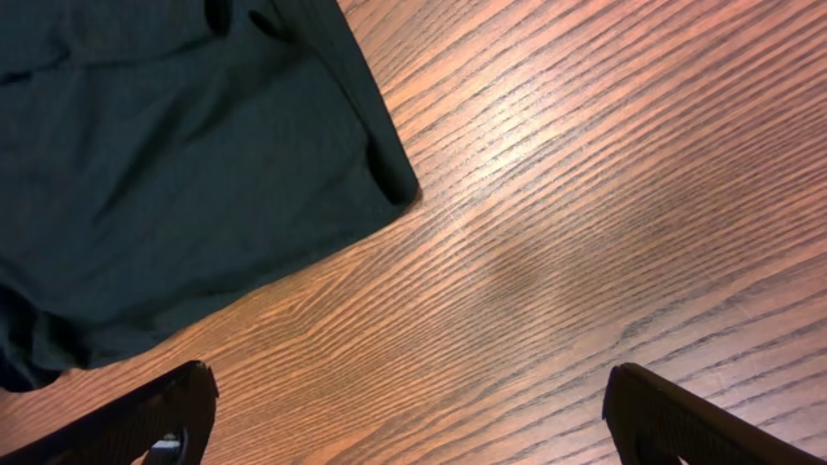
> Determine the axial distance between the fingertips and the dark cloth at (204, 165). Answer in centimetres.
approx. 20.0 cm
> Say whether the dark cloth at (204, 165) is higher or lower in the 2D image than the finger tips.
higher
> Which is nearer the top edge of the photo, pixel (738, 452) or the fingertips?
the fingertips
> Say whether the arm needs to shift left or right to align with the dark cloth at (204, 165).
left
